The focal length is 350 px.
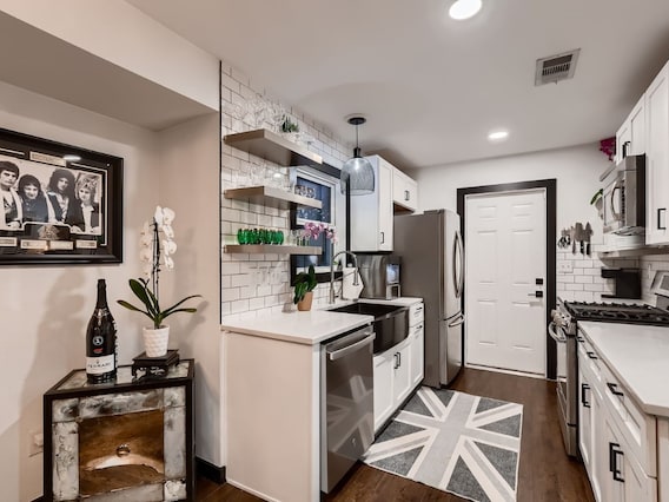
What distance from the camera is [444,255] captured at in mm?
3515

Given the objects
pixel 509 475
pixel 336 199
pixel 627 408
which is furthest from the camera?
pixel 336 199

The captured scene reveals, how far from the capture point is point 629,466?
1259mm

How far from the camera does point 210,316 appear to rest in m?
2.07

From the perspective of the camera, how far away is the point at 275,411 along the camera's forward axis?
6.15ft

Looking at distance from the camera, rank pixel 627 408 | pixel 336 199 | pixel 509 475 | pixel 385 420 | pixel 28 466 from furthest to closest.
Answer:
1. pixel 336 199
2. pixel 385 420
3. pixel 509 475
4. pixel 28 466
5. pixel 627 408

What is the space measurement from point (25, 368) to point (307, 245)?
1784 millimetres

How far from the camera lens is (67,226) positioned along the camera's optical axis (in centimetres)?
185

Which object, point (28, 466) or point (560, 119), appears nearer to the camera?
point (28, 466)

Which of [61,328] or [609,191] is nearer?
[61,328]

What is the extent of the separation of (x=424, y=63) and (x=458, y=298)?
8.56 ft

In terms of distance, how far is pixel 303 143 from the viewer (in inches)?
104

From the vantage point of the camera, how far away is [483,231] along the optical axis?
4227 millimetres

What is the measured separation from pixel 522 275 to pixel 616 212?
184 centimetres

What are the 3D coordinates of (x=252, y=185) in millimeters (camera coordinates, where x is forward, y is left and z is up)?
(2293, 551, 436)

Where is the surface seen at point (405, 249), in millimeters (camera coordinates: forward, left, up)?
(3681, -738, 19)

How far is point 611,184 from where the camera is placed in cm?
238

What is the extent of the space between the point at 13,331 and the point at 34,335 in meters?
0.09

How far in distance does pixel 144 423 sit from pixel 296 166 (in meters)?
1.94

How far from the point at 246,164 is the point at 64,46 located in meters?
1.06

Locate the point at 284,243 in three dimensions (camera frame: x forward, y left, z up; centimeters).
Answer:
(263, 39, 6)

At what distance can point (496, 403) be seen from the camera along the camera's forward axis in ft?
10.4

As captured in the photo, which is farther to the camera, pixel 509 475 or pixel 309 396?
pixel 509 475
